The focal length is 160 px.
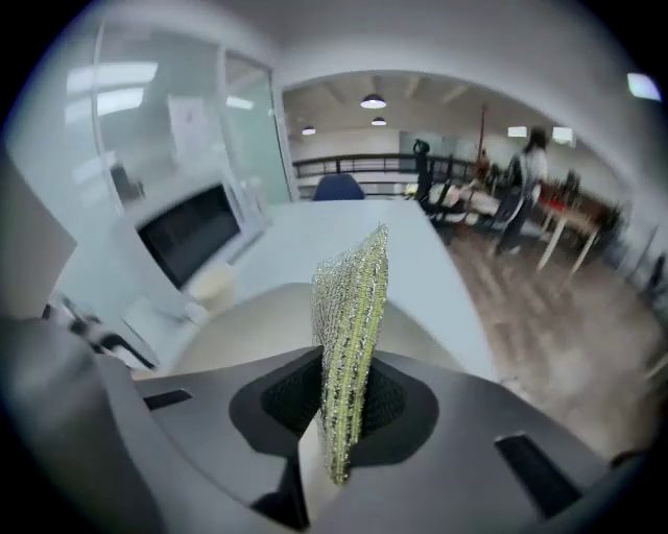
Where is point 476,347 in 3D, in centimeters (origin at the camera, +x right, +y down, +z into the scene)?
(19.1, 11.2, 16.3)

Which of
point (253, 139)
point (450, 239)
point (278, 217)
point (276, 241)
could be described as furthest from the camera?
point (450, 239)

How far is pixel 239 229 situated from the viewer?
45.1 centimetres

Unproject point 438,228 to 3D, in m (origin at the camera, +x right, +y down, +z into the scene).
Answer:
(1.317, -0.504, 1.853)

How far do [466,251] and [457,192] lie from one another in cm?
64.7

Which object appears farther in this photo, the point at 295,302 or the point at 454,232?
the point at 454,232

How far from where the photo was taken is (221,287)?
22.1 cm

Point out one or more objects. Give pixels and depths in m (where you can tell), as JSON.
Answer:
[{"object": "pan", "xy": [245, 324], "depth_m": 0.188}, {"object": "yellow-green mesh scrubber", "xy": [351, 335]}]

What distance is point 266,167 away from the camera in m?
1.617

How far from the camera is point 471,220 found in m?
1.861

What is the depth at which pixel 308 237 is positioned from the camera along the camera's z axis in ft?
1.530

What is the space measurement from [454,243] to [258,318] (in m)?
2.044

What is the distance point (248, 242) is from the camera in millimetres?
485

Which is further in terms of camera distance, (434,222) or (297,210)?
(434,222)

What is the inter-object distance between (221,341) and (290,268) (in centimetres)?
21.6

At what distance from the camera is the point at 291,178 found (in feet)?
6.918

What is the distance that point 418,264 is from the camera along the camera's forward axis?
0.320 meters

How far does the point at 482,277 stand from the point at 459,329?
1.494m
